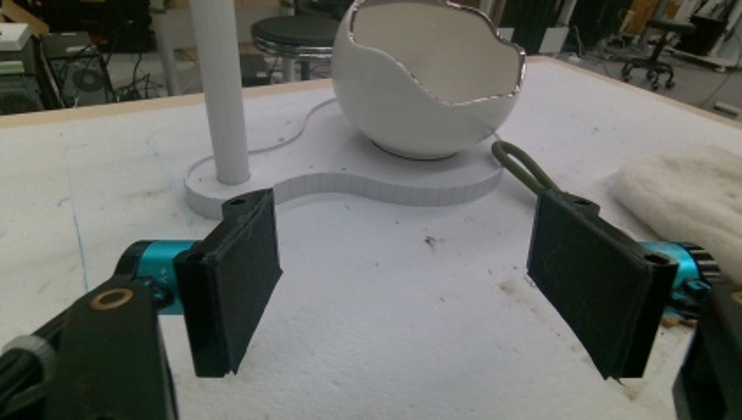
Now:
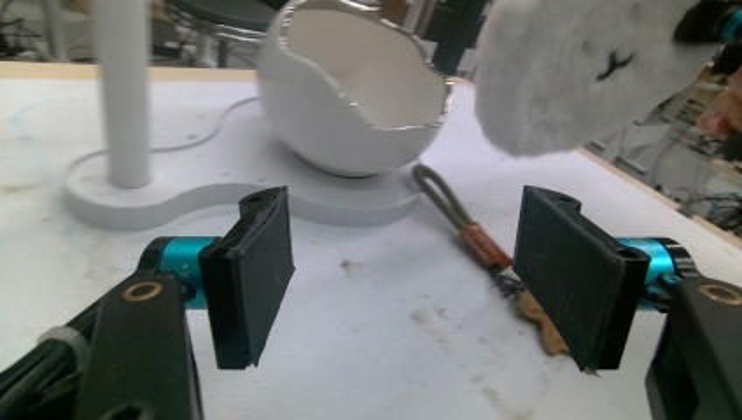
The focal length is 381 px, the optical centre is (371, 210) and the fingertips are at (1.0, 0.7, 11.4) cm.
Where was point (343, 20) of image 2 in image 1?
[409, 9]
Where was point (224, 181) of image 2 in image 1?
[310, 172]
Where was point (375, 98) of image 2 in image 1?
[447, 81]
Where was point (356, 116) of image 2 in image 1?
[425, 94]
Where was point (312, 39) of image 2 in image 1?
[380, 32]
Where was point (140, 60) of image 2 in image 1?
[234, 71]
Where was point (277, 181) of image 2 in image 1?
[358, 168]
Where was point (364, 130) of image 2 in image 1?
[436, 108]
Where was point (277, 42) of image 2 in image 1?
[346, 40]
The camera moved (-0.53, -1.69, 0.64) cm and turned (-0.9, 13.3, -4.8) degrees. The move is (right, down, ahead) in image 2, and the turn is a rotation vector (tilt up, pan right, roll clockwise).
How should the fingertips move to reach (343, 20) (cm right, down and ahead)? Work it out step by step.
Match in image 1: (409, 9)
Lens distortion: small
With the camera's turn undone = (409, 9) rotated by (0.9, -13.3, 4.8) degrees = (337, 2)
Shift in y = 2 - 20 = -18 px
Pixels from centre = 2 - 210 = -208 px
Depth = (focal length * move down - pixels from centre * move ahead) / shift = (381 * (-1.69) - (-208) * 0.64) / (-18) = (-643.89 - (-133.12)) / (-18) = -510.77 / (-18) = 28.4 cm
Right of the camera = (x - centre x) * depth / focal length = (343 - 371) * 28.4 / 381 = -2.1 cm
Down from the camera = (y - centre y) * depth / focal length = (20 - 210) * 28.4 / 381 = -14.2 cm
Offset = (right, down, depth) - fingertips = (-2.1, -14.2, 28.4) - (1.0, 0.7, 11.4) = (-3.1, -14.9, 17.0) cm
Between the fingers? no
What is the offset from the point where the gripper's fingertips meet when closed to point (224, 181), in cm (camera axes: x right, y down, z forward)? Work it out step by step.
Match in image 1: (310, 172)
Lens distortion: small
With the camera's turn undone = (310, 172) rotated by (0.9, -13.3, 4.8) degrees = (218, 154)
Shift in y = 154 - 181 = -27 px
Pixels from centre = 154 - 210 = -56 px
Depth = (focal length * move down - pixels from centre * move ahead) / shift = (381 * (-1.69) - (-56) * 0.64) / (-27) = (-643.89 - (-35.84)) / (-27) = -608.05 / (-27) = 22.5 cm
Right of the camera = (x - centre x) * depth / focal length = (224 - 371) * 22.5 / 381 = -8.7 cm
Down from the camera = (y - centre y) * depth / focal length = (181 - 210) * 22.5 / 381 = -1.7 cm
Offset = (right, down, depth) - fingertips = (-8.7, -1.7, 22.5) - (1.0, 0.7, 11.4) = (-9.7, -2.4, 11.1) cm
Between the fingers? no
